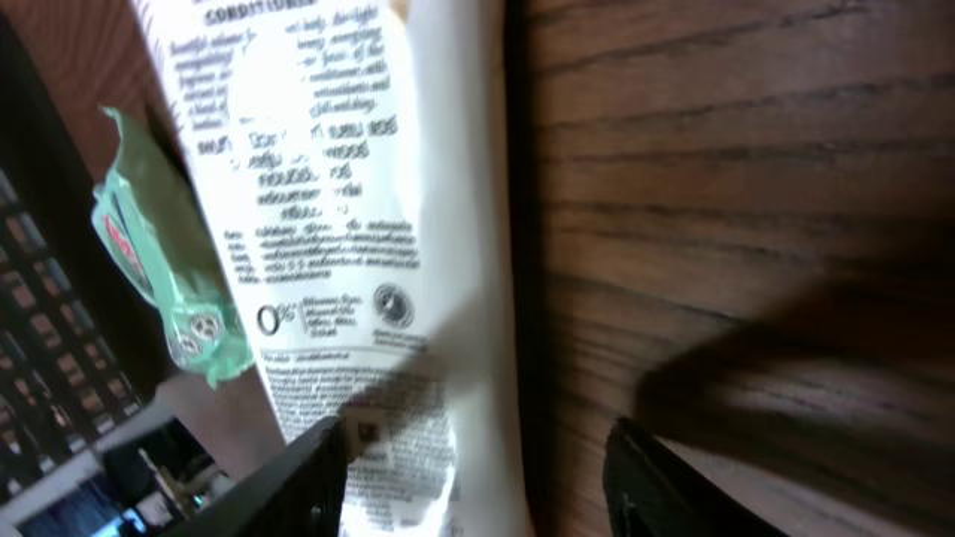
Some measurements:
Input: Provide the 3D position vector of the teal snack packet in the camera's frame, axes x right, y down, z forward, in cm.
Output: (-13.9, -1.9, 20.4)
Input: Please determine the vector pointing from the gripper's fingertips to the cream Pantene tube, with components in cm along the camera axes (x right, y down, z forward).
Output: (-2.1, -6.2, -1.8)
